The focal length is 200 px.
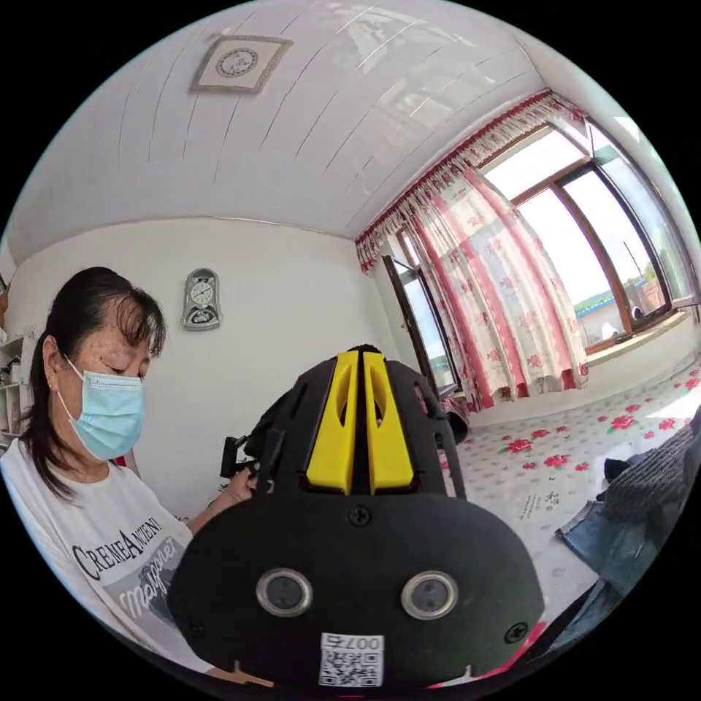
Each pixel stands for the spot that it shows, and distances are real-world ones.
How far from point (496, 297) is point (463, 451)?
1414 millimetres

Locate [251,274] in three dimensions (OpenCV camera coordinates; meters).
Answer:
(-0.987, -0.831, 1.871)

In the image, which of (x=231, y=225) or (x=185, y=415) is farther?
(x=231, y=225)

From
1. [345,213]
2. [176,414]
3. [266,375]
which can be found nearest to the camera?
[176,414]

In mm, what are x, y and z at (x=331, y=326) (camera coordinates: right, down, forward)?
(-174, -307, 2126)

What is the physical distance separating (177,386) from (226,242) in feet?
5.24

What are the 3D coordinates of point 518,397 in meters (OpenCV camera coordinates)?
(1.553, 0.383, 1.455)

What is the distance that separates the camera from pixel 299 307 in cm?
201.8

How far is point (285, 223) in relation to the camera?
87.83 inches

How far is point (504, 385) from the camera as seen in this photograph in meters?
1.57

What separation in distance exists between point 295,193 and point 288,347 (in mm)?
1729

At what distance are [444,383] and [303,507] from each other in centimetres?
230.2

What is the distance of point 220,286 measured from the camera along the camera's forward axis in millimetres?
1672

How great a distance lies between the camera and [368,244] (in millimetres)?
2580

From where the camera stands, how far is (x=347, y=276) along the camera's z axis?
98.61 inches

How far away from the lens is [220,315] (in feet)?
5.16

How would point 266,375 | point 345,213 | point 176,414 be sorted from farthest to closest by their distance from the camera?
1. point 345,213
2. point 266,375
3. point 176,414

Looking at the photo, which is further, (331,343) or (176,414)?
(331,343)

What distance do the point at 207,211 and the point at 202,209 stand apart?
0.205 ft

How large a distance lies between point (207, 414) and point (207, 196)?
2210 mm

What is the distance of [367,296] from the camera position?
8.371 feet

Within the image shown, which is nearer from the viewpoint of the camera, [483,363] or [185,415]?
[185,415]

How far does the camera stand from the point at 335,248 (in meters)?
2.57
